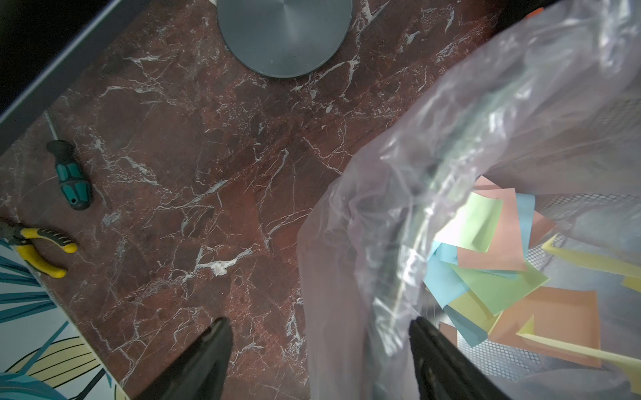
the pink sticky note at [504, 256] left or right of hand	right
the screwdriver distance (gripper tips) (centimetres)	42.1
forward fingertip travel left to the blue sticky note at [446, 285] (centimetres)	11.0
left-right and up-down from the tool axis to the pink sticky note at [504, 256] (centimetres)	16.9 right, 4.9 down
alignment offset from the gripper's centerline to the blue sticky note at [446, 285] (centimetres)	13.3 right, 9.5 down
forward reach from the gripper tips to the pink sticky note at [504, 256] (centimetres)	9.9
